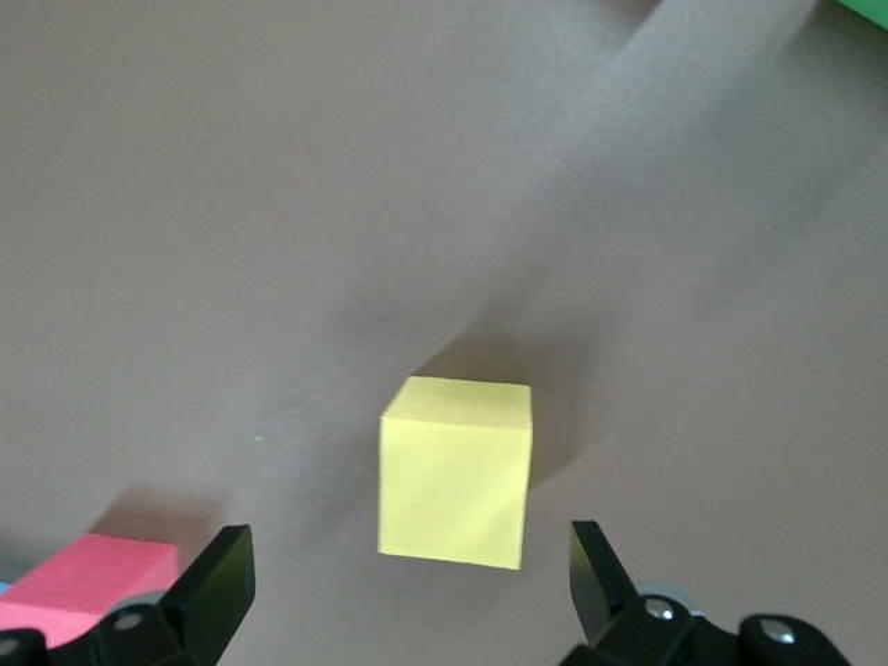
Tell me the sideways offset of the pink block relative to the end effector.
7.1 inches left

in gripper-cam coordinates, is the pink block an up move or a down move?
Down

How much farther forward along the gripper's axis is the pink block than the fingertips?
3.7 inches

